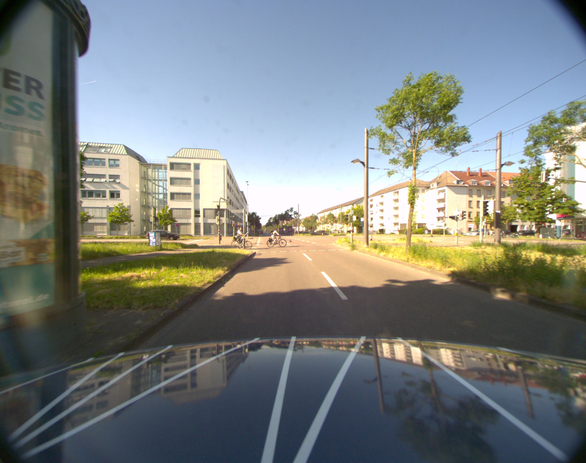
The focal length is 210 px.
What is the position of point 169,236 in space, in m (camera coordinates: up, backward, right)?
(-0.38, -32.67, -19.71)

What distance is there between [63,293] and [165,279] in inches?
138

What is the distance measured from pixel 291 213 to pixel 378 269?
60.1 metres

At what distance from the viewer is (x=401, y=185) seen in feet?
227

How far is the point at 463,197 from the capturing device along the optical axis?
2315 inches

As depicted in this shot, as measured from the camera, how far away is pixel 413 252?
834 centimetres

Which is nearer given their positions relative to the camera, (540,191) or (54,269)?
(54,269)

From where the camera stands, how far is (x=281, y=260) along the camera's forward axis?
11437 millimetres

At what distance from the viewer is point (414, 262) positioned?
815 centimetres

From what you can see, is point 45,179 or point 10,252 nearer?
point 10,252

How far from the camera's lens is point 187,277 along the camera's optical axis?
6311 mm

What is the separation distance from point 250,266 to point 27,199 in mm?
7834

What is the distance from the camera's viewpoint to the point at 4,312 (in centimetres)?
205

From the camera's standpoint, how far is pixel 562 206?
2434 centimetres

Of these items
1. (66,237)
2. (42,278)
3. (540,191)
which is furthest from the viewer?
(540,191)

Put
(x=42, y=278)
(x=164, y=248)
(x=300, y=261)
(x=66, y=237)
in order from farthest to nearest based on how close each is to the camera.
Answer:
1. (x=164, y=248)
2. (x=300, y=261)
3. (x=66, y=237)
4. (x=42, y=278)

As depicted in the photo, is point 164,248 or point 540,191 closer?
point 164,248

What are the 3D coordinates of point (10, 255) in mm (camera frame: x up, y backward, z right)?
(-216, -2094, -2888)

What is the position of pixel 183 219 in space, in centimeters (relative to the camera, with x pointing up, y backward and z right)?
(343, -4867, -2627)

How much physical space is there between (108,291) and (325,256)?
382 inches

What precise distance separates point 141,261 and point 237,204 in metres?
67.4

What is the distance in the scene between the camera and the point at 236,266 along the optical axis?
29.2 ft

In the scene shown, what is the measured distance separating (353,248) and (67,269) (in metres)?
14.0
